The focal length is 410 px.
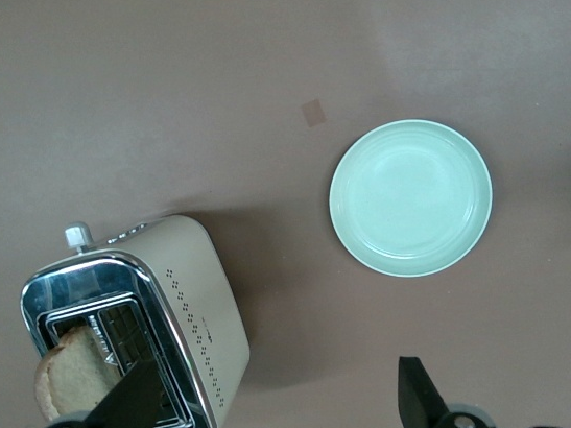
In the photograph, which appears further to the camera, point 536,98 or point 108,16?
point 108,16

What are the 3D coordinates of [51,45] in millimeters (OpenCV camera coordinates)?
(-303, -219, 537)

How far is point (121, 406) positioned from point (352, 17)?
480mm

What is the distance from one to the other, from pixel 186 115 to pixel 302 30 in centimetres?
18.2

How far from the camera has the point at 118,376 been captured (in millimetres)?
421

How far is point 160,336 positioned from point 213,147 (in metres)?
0.250

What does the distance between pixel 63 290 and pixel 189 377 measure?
15.0cm

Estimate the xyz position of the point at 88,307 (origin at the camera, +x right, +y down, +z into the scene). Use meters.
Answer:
(-0.192, 0.091, 0.402)

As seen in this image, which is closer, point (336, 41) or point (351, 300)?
point (336, 41)

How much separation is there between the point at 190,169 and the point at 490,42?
405mm

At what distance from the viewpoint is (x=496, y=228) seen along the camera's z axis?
0.509 metres

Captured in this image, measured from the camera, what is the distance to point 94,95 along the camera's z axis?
54.4 cm

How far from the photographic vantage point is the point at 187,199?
21.98 inches

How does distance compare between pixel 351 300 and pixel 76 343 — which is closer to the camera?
pixel 76 343

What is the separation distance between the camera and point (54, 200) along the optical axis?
1.919 feet

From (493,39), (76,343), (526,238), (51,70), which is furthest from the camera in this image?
(51,70)

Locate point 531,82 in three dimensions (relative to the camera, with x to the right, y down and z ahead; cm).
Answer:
(29.5, -15.7, 46.6)

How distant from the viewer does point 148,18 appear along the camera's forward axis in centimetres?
51.3

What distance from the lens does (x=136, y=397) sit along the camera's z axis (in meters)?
0.133

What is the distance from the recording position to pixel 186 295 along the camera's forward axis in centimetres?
43.3

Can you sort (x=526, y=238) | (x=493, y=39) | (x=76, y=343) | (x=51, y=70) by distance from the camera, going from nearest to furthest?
(x=76, y=343), (x=493, y=39), (x=526, y=238), (x=51, y=70)

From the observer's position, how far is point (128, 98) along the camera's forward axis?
21.21 inches

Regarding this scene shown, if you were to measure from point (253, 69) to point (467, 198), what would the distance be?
314 mm
